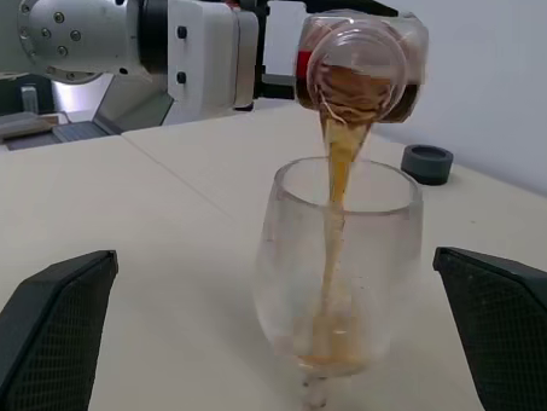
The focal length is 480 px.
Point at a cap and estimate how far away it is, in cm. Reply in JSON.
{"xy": [424, 162], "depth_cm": 65.0}
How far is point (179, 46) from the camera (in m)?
0.24
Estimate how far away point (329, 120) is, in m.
0.21
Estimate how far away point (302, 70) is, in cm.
20.5
